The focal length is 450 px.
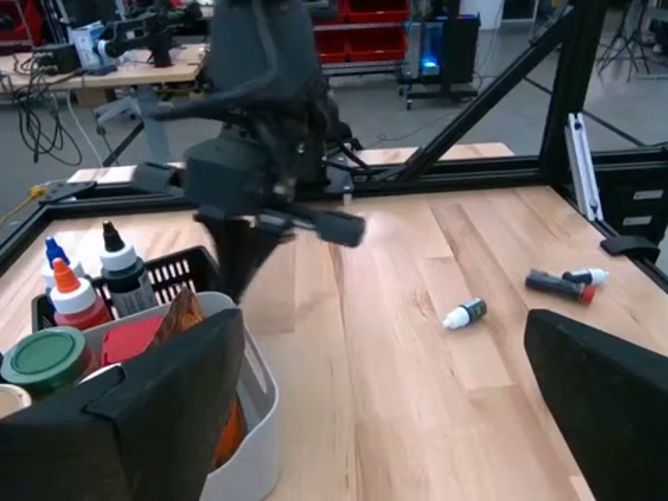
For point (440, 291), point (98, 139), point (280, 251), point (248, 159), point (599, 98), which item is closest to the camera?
point (248, 159)

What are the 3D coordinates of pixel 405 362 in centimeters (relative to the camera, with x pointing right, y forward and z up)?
(6.2, 38.7, -9.7)

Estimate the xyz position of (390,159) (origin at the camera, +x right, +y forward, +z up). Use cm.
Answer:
(9.6, 76.6, 15.5)

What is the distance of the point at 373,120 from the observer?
3561mm

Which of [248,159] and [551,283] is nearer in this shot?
[248,159]

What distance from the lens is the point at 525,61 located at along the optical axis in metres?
0.570

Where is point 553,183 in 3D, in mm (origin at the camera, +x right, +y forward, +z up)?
(326, 659, 100)

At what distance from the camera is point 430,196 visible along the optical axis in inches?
25.40

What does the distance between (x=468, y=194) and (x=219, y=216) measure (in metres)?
0.429

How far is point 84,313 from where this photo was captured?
336 mm

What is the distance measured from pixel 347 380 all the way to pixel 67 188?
0.548m

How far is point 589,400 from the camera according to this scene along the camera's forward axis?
3.22 inches

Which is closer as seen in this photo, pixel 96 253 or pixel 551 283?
pixel 551 283

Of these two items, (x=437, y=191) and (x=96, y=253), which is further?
(x=437, y=191)

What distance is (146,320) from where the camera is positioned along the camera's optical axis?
318 mm

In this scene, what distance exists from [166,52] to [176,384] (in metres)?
2.034

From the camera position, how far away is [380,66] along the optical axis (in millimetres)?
4196

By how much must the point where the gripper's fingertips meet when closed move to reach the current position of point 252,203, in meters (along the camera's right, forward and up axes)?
(-0.066, 0.187, 0.050)

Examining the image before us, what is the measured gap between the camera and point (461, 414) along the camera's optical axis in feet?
1.114

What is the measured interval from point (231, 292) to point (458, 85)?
3.934 m

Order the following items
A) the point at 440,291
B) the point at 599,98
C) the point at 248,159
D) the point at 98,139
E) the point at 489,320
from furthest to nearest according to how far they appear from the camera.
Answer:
1. the point at 599,98
2. the point at 98,139
3. the point at 440,291
4. the point at 489,320
5. the point at 248,159

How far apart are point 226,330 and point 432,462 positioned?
266mm

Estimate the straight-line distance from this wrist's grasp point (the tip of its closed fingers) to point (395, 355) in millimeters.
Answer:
297

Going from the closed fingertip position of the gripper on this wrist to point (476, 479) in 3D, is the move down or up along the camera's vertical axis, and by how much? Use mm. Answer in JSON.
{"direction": "down", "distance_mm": 133}

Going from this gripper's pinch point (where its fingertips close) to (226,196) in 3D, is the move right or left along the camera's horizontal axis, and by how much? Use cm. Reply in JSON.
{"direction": "left", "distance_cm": 8.2}

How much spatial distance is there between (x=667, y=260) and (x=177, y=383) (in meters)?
2.241

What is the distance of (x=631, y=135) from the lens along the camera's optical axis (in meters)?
2.953
